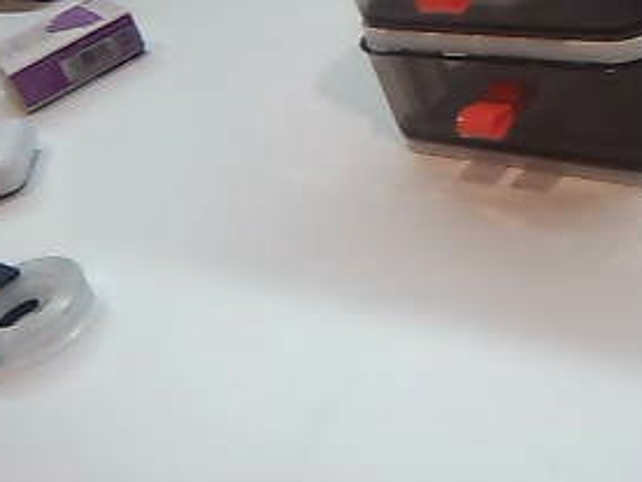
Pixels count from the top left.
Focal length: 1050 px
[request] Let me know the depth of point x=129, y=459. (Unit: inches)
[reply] I'd say 13.6 inches.
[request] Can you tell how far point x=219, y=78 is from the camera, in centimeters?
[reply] Depth: 56.1 centimeters.
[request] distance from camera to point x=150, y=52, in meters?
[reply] It's about 0.622 meters away.
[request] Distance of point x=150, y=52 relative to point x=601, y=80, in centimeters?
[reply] It comes to 34.9 centimeters.
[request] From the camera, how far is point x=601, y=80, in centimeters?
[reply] 33.4 centimeters or so.
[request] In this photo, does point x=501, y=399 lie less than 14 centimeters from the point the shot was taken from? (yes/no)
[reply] no
